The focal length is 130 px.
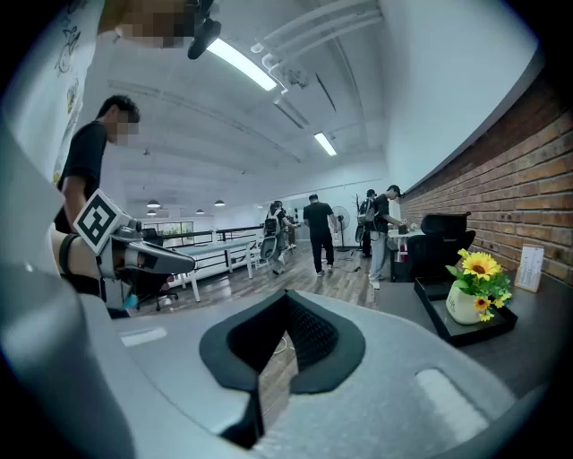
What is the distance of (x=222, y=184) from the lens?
486.1 cm

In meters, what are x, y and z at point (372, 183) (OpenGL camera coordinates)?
(2.211, 1.101, -3.133)

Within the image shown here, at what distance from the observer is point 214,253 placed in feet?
9.36

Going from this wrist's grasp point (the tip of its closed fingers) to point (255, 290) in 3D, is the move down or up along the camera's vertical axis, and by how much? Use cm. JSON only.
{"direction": "down", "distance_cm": 94.5}

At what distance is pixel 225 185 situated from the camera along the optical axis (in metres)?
4.92

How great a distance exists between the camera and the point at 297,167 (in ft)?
14.03

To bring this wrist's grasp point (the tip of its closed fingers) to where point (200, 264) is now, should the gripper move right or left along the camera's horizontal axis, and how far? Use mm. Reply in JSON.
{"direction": "left", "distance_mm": 1842}

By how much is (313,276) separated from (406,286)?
197.7 centimetres

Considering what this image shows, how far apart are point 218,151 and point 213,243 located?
8.190ft

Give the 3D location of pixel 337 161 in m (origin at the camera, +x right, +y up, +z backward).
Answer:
(1.435, 1.834, -3.581)

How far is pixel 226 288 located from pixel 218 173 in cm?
378.4

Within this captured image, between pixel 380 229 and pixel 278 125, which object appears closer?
pixel 380 229

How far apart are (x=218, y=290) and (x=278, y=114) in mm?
3336

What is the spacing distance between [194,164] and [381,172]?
519.2 cm

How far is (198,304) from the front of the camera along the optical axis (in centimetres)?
152.9

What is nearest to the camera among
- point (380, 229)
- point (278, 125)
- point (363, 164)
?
point (380, 229)

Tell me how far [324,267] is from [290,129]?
3.03 m

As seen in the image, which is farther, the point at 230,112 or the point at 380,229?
the point at 230,112

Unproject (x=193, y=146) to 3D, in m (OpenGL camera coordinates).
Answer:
(-2.296, 1.941, -2.679)

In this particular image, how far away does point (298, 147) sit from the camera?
3379 mm

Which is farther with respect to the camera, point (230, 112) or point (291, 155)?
point (291, 155)

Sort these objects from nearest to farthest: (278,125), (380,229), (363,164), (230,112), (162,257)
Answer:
1. (162,257)
2. (380,229)
3. (230,112)
4. (278,125)
5. (363,164)

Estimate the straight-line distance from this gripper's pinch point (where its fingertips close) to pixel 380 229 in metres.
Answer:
1.95

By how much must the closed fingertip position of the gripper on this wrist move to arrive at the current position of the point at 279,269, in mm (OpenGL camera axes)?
(-137, -794, -2443)

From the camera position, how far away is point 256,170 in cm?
462.8

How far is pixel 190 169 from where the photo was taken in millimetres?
3517

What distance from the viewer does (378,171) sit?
3008 millimetres
